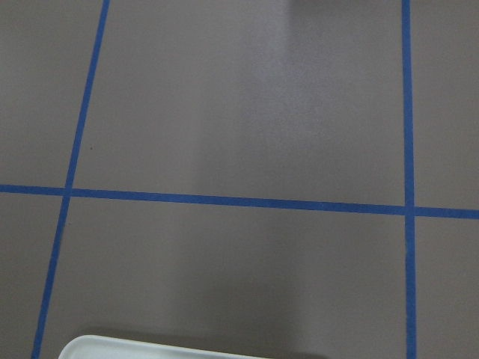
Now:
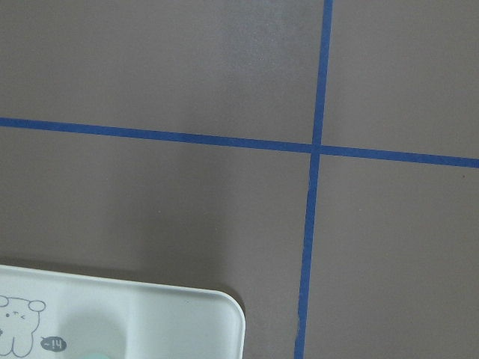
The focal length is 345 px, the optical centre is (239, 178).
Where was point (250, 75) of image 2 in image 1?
[335, 140]
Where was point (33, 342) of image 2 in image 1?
out of view
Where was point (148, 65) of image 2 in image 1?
[236, 136]
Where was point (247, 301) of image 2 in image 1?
out of view
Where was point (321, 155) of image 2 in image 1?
[416, 217]
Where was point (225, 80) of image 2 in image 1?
[311, 146]
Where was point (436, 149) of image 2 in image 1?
out of view
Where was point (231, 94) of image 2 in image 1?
[318, 160]
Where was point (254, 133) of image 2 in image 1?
[344, 197]
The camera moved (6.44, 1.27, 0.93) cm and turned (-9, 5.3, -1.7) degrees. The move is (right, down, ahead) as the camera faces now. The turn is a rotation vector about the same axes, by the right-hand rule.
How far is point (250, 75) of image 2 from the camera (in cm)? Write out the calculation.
In image 1: (335, 140)
Lens distortion: small
Corrected for the turn = (335, 140) rotated by (9, -5.3, 1.7) degrees = (306, 88)
Disparity in x = 306 − 250 = 56 px
Pixels from centre = 306 − 239 = 67 px
Depth = (focal length × move right − pixels from centre × move ahead) / disparity = (345 × 6.44 − 67 × 0.93) / 56 = (2221.8 − 62.31) / 56 = 2159.49 / 56 = 38.6 cm
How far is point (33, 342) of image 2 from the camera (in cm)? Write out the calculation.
In image 1: out of view, so can't triangulate
Depth ≈ 37.5 cm
